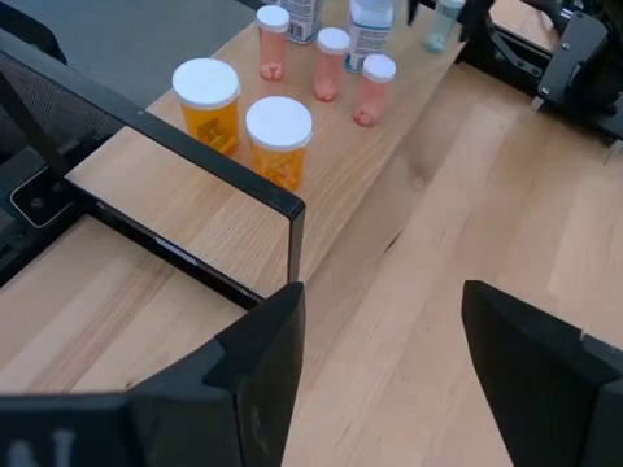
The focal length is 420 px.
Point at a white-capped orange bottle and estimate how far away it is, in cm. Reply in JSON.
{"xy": [380, 66], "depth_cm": 34.3}
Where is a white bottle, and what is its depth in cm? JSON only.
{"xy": [371, 27], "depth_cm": 38.0}
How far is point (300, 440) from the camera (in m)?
0.296
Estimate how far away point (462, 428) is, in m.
0.318
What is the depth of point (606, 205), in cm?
45.7
